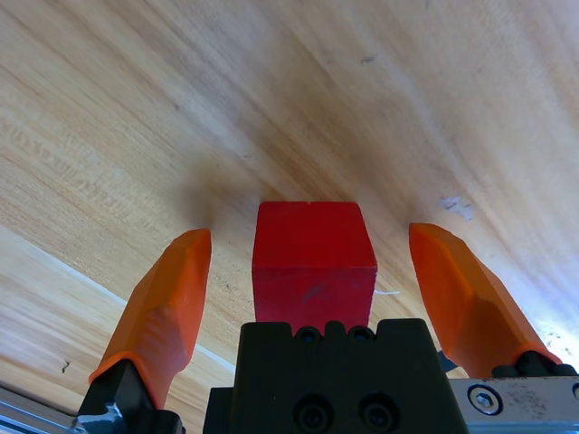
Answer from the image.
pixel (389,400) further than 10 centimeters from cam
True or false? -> false
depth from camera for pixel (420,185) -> It's roughly 14.1 centimeters from the lens.
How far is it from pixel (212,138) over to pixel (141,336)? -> Somewhere around 7.3 centimeters.
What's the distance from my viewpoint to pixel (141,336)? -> Approximately 8.6 centimeters.
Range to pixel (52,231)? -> The camera is 15.2 centimeters from pixel (52,231).
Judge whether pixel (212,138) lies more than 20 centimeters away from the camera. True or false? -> false
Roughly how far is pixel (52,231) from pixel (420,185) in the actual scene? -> It comes to 15.5 centimeters.
